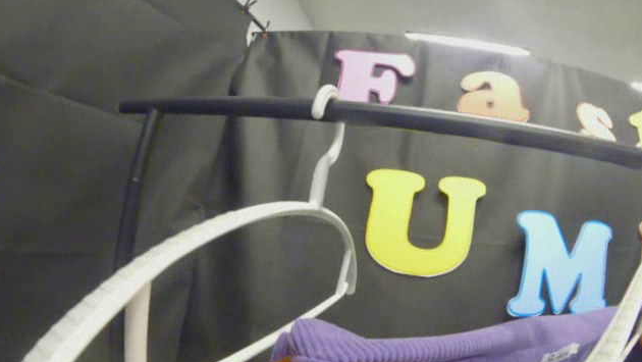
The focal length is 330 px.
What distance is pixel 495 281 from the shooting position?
0.719 metres

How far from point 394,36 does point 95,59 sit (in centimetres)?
99.7

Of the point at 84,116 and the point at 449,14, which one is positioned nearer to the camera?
the point at 84,116

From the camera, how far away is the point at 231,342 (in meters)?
0.786

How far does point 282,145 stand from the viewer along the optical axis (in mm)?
967

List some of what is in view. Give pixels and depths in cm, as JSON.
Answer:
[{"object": "rail", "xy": [462, 121], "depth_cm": 19.8}]

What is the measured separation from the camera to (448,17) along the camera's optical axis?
2.211 metres

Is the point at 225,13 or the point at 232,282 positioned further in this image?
the point at 225,13

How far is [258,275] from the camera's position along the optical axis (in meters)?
0.853

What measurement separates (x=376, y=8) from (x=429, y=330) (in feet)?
8.547

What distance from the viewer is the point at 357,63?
1.056m

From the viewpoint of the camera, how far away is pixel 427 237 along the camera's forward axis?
0.824 m

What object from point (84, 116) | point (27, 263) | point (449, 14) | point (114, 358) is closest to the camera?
point (114, 358)

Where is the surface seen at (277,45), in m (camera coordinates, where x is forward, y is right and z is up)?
(1.127, -0.155, 0.584)

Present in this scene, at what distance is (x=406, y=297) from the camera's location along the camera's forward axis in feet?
2.499

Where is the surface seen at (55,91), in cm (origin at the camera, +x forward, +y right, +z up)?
(52.4, -58.9, 23.9)

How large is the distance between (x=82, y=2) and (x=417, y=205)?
109.7 centimetres

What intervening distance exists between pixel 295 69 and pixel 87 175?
2.546ft
